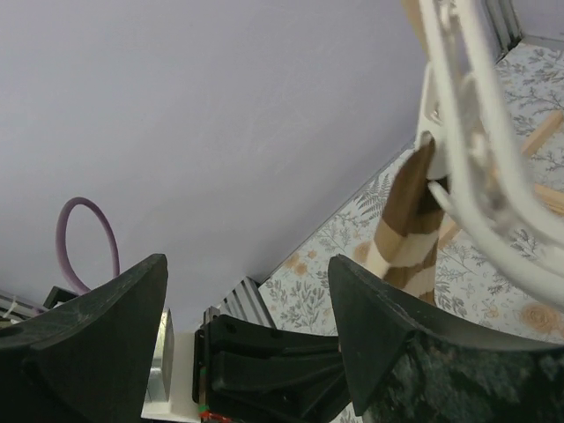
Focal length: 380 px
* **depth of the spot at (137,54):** 0.556m
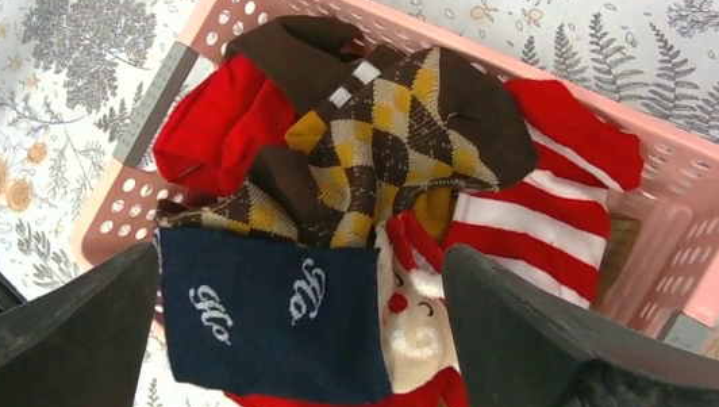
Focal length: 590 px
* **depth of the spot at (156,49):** 0.444m
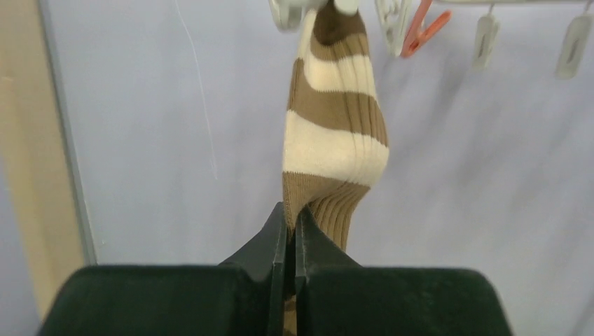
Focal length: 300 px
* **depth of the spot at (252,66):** 0.377m
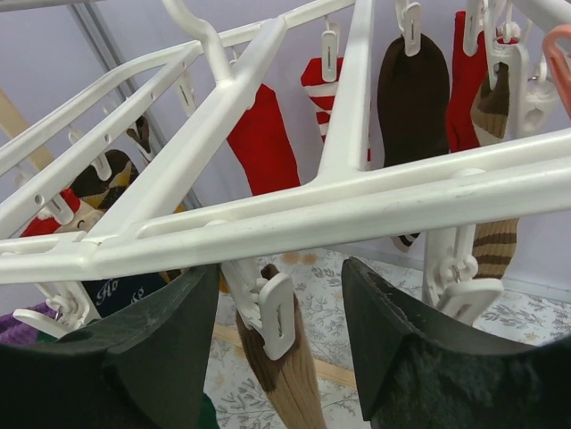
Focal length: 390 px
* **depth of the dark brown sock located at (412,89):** 0.363m
